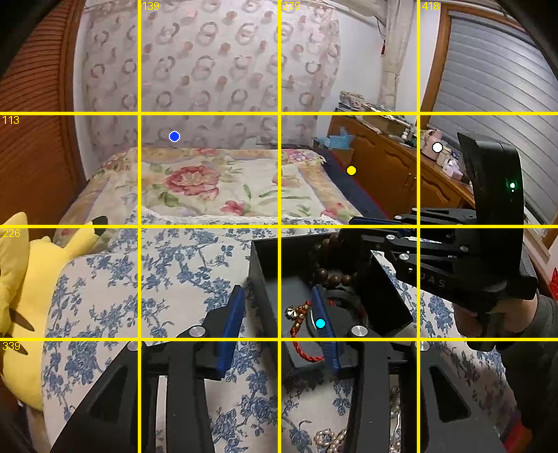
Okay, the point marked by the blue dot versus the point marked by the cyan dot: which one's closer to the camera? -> the point marked by the cyan dot
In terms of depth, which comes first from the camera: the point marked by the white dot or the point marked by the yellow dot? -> the point marked by the white dot
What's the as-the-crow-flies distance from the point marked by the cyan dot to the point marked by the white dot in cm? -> 174.0 centimetres
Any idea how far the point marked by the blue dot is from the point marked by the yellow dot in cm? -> 162.6 centimetres
